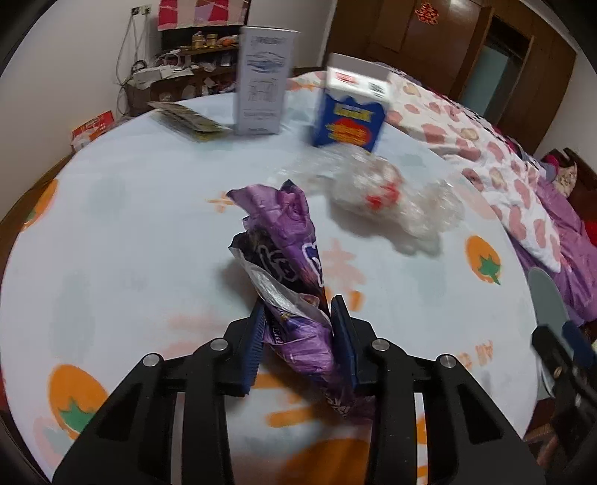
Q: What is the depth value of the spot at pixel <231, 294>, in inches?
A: That's 5.0 inches.
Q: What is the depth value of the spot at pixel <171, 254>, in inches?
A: That's 5.3 inches.
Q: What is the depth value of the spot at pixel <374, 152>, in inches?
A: That's 10.2 inches.
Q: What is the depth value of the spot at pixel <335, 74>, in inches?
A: That's 7.4 inches.
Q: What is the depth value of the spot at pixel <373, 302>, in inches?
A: That's 5.5 inches.
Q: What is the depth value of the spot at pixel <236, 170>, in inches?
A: That's 7.6 inches.
